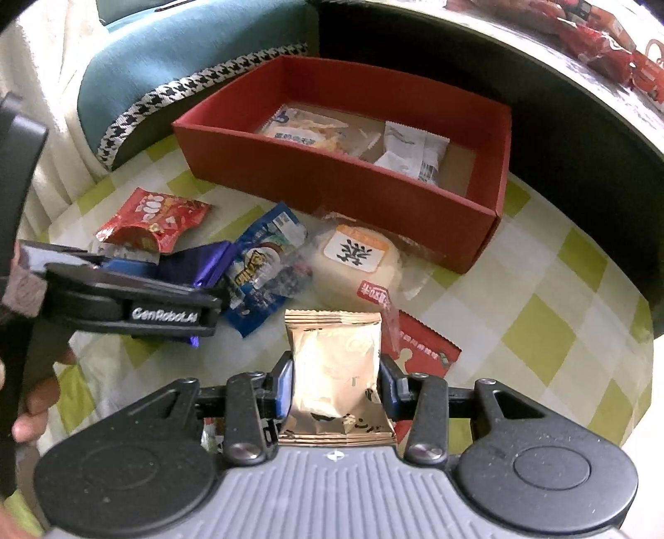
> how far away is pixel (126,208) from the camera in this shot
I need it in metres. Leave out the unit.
0.242
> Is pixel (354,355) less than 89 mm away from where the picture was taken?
No.
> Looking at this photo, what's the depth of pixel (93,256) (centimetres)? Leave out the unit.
17.0
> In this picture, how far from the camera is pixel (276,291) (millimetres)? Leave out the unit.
213
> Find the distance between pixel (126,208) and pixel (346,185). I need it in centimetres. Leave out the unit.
21.1
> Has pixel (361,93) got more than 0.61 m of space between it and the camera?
No.
